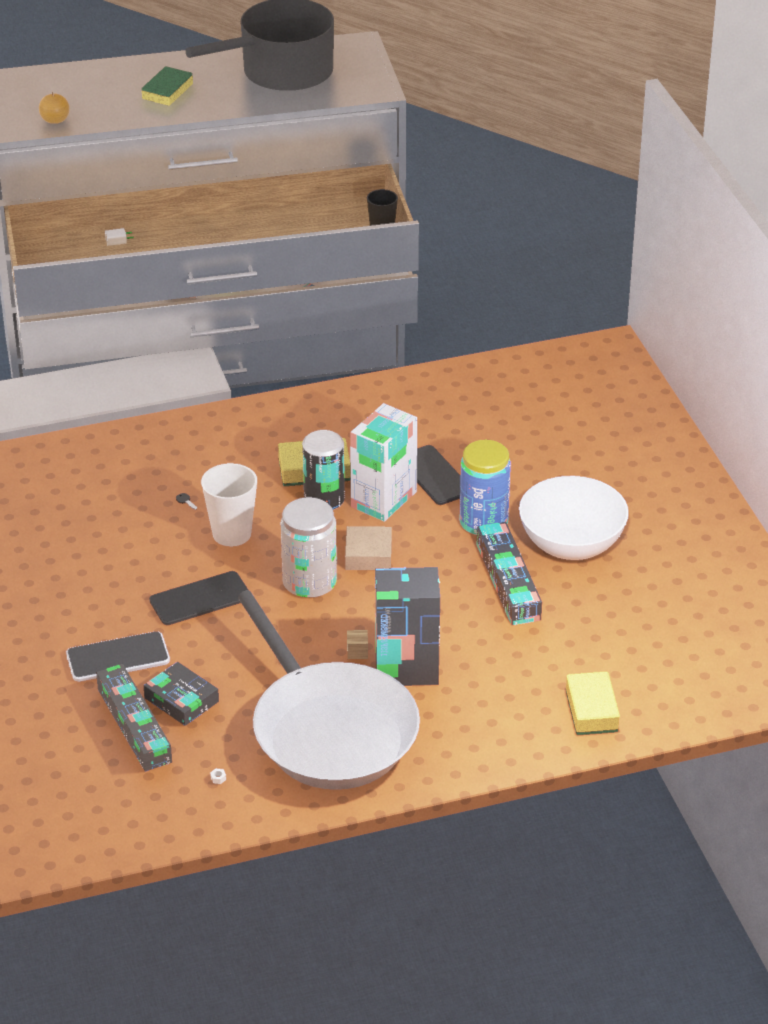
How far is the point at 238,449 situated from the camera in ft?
13.601

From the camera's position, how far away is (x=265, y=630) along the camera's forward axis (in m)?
3.717

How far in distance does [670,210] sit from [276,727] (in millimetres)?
1138

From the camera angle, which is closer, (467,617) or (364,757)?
(364,757)

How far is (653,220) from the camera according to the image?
4.206m

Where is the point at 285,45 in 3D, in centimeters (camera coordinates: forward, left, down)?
(524.6, 20.7, -98.2)

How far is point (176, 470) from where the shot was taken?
4103 millimetres

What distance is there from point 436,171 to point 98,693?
9.751 ft

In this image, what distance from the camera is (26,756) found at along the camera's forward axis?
11.802ft

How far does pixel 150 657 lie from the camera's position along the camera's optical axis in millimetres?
3745

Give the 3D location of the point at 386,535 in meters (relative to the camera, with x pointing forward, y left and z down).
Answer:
(3.930, -0.004, 0.037)

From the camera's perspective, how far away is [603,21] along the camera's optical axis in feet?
20.141

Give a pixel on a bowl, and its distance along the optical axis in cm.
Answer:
[573,516], 399.4 cm

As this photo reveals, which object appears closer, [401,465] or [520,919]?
[401,465]

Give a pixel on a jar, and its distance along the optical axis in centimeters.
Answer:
(308, 547), 378.8 centimeters

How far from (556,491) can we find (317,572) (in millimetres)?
431

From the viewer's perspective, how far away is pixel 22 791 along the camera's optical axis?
354.4 cm

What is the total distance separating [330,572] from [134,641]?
320 millimetres

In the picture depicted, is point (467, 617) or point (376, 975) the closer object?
point (467, 617)
